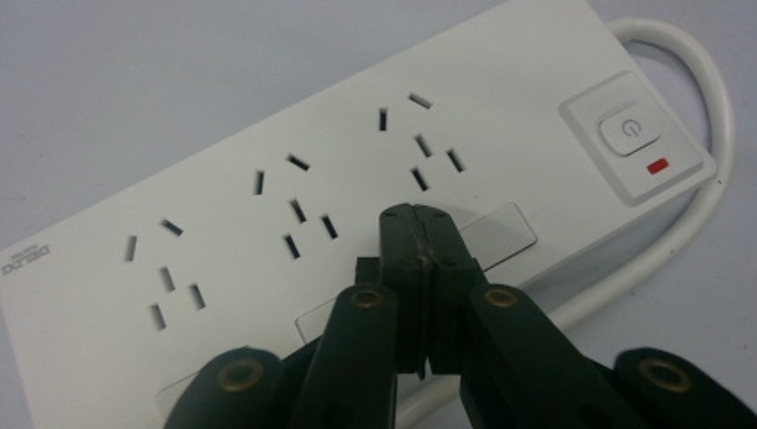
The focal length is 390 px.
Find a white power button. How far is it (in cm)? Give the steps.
Location: (629, 129)
Opposite edges: (621, 109), (641, 147)
Apparent size = sqrt((641 - 621)^2 + (147 - 109)^2) = 43 px
Actual size: about 1.3 cm
Distance = focal length * actual size / apparent size = 390 * 1.3 / 43 = 11.8 cm
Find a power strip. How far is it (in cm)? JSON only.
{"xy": [507, 127], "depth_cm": 12.3}
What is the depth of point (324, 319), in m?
0.111
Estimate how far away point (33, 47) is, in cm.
16.8
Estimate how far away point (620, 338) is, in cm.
13.0
